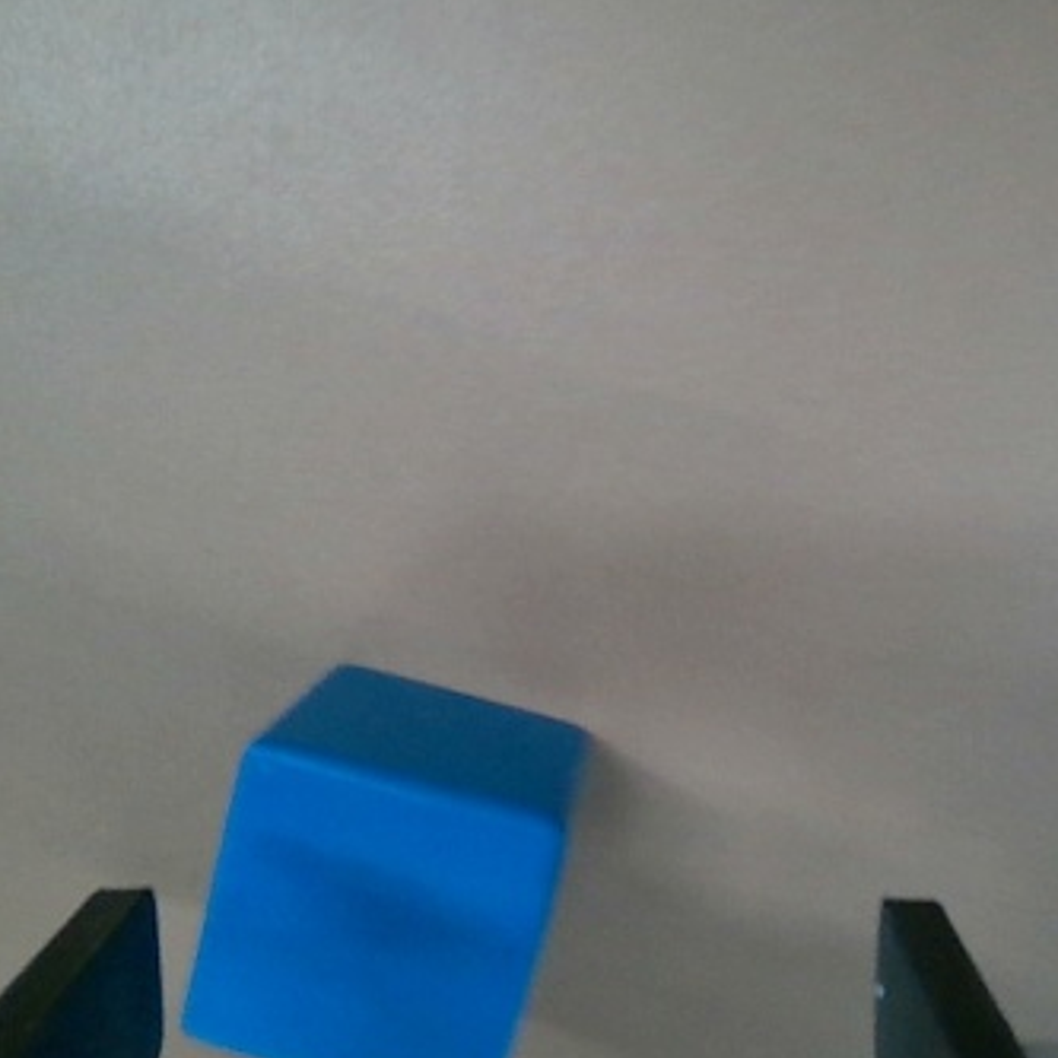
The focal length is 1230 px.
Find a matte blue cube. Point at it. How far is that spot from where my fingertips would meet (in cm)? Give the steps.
Where the fingertips would meet: pixel (530, 929), depth ≈ 16.4 cm
Matte blue cube: pixel (395, 834), depth ≈ 17.6 cm
Forward = object depth - fingertip depth = 17.6 - 16.4 = 1.2 cm
Right of the fingertips ≈ -2.0 cm
Down from the fingertips ≈ -0.9 cm
Total distance = sqrt(forward^2 + right^2 + down^2) = sqrt(1.2^2 + (-2.0)^2 + (-0.9)^2) = 2.5 cm
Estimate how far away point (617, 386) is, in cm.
21.9
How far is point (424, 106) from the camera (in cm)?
21.5
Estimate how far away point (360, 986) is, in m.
0.178
